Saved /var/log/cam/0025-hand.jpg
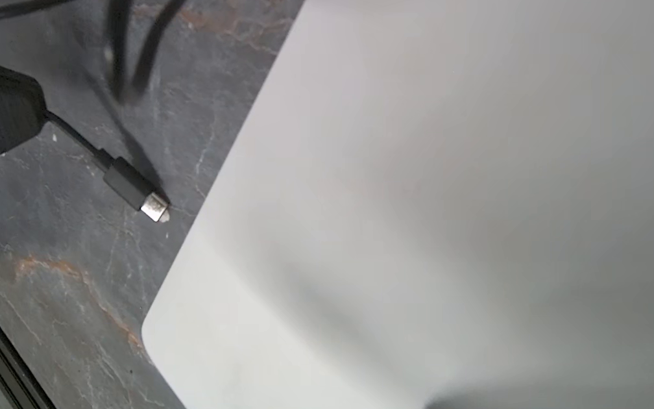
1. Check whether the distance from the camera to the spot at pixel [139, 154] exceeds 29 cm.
no
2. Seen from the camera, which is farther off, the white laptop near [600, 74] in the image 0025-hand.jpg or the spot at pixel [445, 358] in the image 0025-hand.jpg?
the spot at pixel [445, 358] in the image 0025-hand.jpg
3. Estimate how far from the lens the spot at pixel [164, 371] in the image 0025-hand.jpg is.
14.9 cm
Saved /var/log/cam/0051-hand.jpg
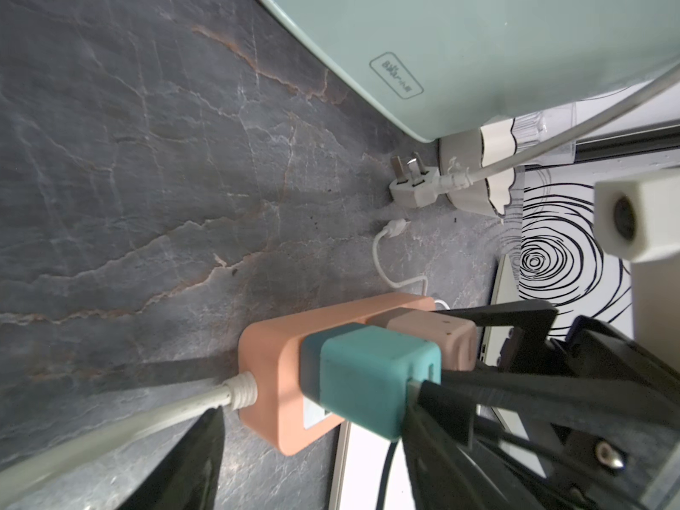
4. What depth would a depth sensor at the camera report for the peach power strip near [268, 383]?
11.5 cm
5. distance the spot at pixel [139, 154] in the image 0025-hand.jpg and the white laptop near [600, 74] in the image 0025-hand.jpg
12.9 cm
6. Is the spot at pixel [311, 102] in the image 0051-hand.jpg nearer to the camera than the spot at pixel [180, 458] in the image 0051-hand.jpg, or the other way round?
the spot at pixel [180, 458] in the image 0051-hand.jpg
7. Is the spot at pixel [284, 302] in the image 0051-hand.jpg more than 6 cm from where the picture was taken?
yes
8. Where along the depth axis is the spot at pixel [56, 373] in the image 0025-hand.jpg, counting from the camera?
23.5 cm
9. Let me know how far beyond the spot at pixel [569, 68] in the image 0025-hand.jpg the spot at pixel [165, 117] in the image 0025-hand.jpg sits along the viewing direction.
6.3 cm
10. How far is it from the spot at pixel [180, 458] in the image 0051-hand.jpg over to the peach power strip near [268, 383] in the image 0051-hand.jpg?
5.1 cm
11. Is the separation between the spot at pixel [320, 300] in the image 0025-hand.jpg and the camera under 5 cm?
no
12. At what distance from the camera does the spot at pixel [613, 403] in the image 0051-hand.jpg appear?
10.8 cm
